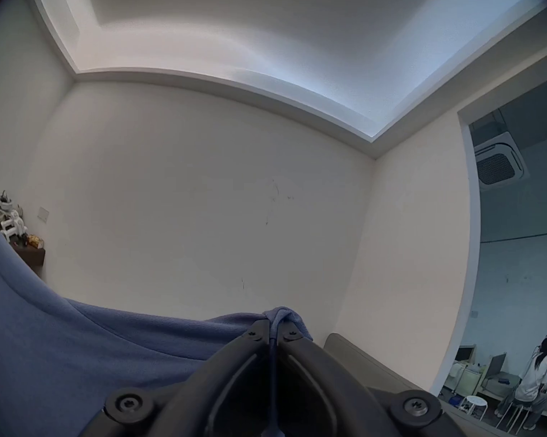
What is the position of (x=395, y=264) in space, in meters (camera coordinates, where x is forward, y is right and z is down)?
(0.928, 0.644, 0.233)

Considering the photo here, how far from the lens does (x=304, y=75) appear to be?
55.05 inches

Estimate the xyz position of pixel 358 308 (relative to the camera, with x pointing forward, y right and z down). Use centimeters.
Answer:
(106.9, 51.2, 53.1)

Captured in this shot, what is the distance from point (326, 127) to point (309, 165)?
34.4 cm

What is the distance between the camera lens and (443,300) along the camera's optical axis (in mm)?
560

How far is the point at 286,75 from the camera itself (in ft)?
4.689

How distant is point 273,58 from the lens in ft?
4.375

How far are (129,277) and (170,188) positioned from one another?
24.95 inches

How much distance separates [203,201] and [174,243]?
317mm

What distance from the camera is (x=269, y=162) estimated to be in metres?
1.357

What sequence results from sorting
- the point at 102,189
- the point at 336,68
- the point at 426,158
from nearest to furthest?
the point at 426,158 < the point at 102,189 < the point at 336,68

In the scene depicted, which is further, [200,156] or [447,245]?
[200,156]

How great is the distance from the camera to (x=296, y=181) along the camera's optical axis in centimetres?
136.3

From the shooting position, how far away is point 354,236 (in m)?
1.357

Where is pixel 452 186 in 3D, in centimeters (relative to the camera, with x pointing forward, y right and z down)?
(69.4, 82.2, -17.0)

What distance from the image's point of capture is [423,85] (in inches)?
34.18

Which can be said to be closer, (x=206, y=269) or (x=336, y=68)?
(x=206, y=269)

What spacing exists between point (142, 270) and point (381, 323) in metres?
1.406

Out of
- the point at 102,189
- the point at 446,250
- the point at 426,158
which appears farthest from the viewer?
the point at 102,189

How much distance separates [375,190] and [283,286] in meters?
0.961

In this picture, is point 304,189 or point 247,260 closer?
point 247,260

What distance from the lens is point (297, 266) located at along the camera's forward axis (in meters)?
1.253

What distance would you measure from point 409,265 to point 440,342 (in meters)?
0.418
